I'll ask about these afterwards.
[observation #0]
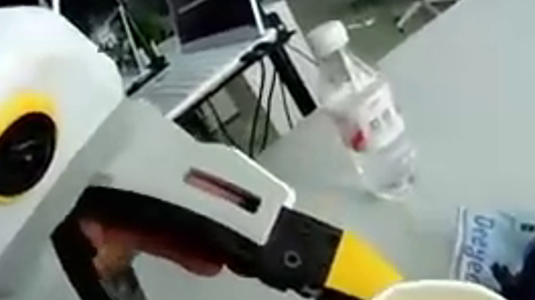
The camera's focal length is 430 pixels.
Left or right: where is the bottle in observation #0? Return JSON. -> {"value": "right"}
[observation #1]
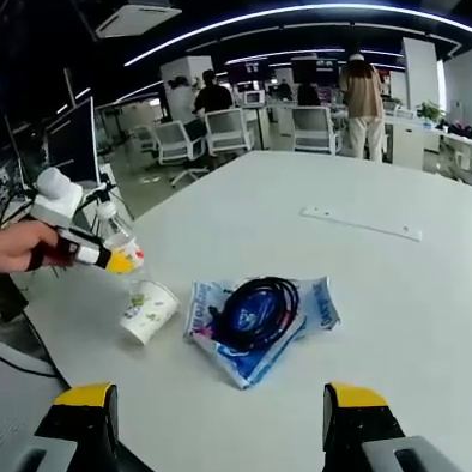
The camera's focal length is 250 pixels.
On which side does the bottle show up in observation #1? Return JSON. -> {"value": "left"}
